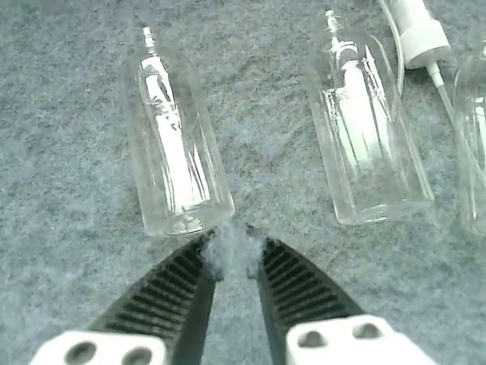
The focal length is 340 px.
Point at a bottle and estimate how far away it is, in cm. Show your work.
Location: (377, 180)
Opposite edges: (316, 130), (400, 102)
Size in the image = sqrt((400 - 316)^2 + (130 - 102)^2) = 89 px
True size: about 4.5 cm
Distance = focal length * true size / size in the image = 340 * 4.5 / 89 = 17.2 cm
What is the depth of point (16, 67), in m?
0.21
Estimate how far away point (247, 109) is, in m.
0.20
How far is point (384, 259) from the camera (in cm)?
16.6
